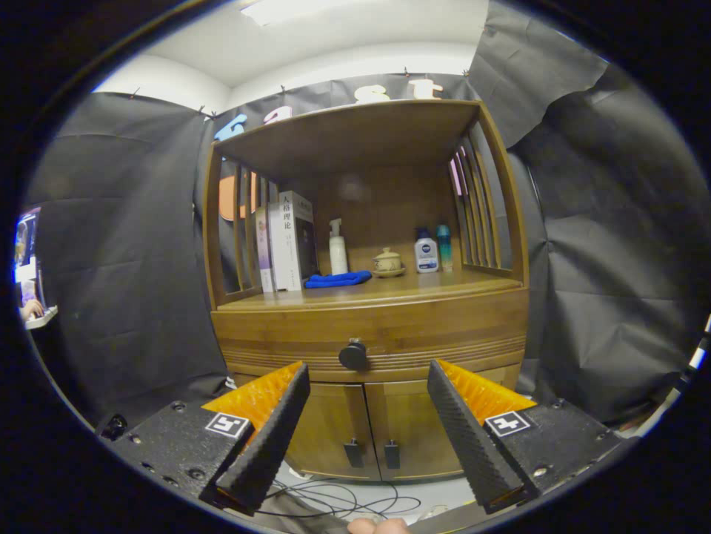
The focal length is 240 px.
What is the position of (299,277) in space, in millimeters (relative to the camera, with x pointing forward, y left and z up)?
(543, 130, -26)

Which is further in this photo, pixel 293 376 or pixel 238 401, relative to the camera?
pixel 293 376

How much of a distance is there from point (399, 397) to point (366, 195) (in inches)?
23.32

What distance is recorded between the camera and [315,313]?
1.129ft

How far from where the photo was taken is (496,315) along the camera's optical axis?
29.9 cm

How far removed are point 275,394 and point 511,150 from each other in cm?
120.7

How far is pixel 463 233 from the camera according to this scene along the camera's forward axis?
597 mm

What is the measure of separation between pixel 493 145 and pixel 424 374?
1.477 ft

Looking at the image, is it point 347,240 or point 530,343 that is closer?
point 347,240

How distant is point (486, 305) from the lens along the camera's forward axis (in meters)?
0.30

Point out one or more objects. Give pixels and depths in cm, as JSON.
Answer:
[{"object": "closed drawer", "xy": [372, 330], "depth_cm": 33.1}]

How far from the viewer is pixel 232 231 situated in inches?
42.62

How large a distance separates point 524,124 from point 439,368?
1089mm

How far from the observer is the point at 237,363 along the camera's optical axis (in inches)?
14.73

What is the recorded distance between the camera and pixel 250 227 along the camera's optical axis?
0.53 metres

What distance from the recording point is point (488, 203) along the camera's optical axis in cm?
39.1

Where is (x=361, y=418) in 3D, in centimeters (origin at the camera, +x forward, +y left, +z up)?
(34.2, -0.4, -30.9)

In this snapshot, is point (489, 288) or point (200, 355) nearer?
point (489, 288)
